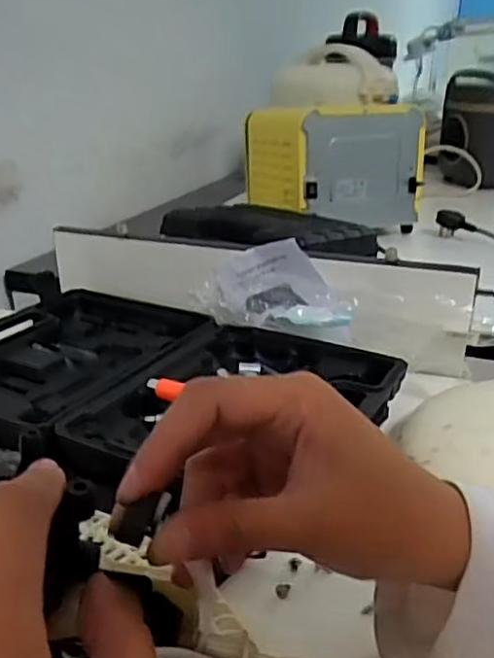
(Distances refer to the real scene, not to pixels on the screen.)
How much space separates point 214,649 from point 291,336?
0.336 metres

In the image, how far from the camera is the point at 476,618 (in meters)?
0.225

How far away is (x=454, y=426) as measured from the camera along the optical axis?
0.387 meters

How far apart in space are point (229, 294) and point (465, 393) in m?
0.225

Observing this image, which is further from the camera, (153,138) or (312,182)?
(153,138)

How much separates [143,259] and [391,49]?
37.87 inches

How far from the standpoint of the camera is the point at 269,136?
0.896 m

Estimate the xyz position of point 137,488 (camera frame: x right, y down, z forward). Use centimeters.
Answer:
(-3.4, 5.0, 19.7)

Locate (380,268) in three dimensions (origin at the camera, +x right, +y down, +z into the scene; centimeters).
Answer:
(11.0, -4.9, 52.3)

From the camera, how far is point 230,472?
0.244 m

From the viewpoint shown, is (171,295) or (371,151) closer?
(171,295)

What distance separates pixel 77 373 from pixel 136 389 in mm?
74

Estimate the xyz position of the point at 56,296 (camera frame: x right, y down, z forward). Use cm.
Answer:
(-18.4, -3.0, 62.9)

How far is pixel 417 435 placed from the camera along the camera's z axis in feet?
1.319

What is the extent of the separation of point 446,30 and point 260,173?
0.797m

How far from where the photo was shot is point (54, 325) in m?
0.563

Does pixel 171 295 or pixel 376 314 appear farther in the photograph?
pixel 171 295

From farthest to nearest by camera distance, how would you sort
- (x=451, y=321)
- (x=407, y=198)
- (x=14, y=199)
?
(x=407, y=198) → (x=14, y=199) → (x=451, y=321)

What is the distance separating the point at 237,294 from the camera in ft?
1.855

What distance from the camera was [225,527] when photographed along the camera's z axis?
0.200 m

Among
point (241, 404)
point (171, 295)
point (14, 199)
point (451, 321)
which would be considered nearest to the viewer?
point (241, 404)

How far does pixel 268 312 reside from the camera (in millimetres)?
557

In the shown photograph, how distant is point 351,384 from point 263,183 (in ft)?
1.828
